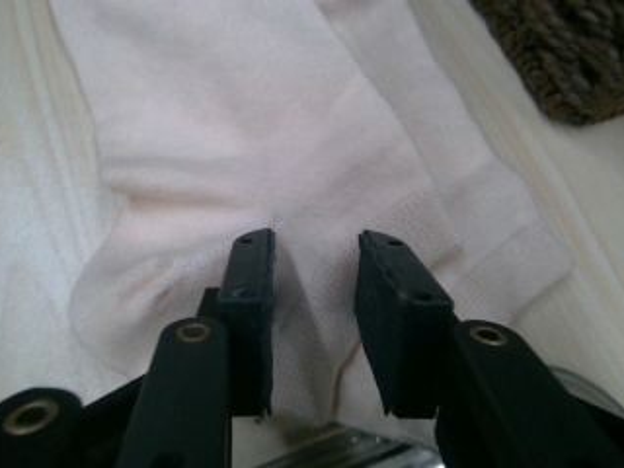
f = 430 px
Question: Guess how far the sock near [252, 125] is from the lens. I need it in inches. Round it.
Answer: about 4 in

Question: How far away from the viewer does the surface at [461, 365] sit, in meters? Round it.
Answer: about 0.06 m

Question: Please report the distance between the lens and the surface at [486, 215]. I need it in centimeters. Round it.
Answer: about 13 cm

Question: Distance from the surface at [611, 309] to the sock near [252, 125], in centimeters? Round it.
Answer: about 11 cm

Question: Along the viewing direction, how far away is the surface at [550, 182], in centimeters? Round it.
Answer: about 14 cm

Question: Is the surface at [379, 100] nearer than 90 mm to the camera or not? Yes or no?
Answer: no

